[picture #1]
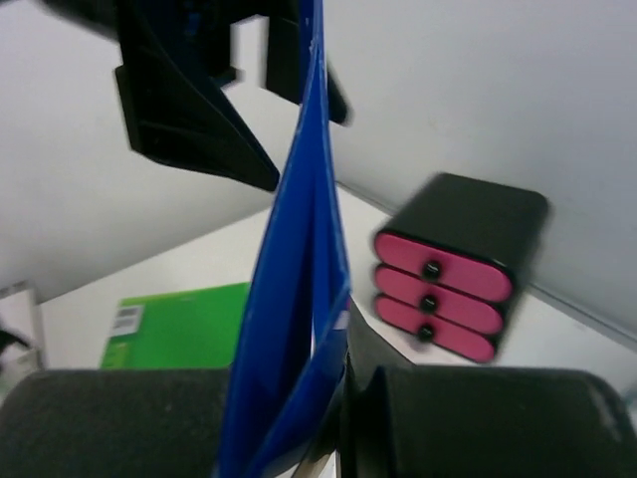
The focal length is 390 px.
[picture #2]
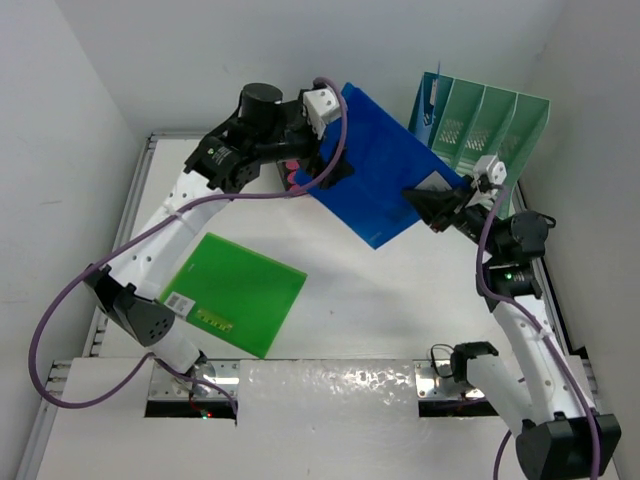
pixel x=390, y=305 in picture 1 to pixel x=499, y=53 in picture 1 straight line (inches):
17.0
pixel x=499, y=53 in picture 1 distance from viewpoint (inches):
24.2
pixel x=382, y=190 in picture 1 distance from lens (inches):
38.4
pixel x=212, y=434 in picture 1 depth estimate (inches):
1.2
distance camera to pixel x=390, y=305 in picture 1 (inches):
23.1
